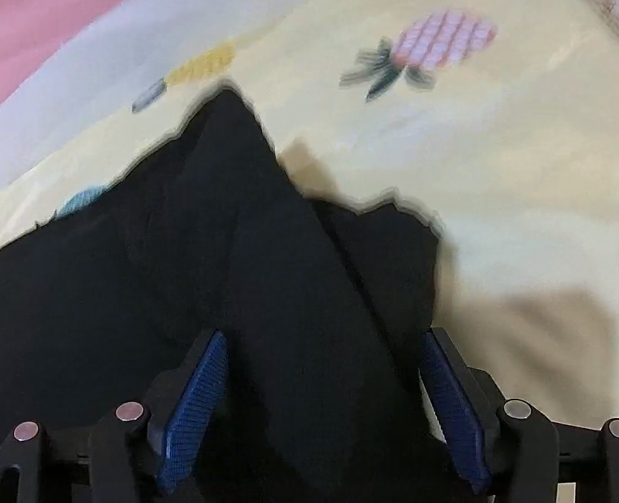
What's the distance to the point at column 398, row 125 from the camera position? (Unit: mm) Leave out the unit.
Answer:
311
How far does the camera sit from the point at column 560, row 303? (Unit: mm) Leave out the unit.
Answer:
166
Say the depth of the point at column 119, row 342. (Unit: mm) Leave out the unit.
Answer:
146
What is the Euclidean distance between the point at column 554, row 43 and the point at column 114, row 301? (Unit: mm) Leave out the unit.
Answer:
453
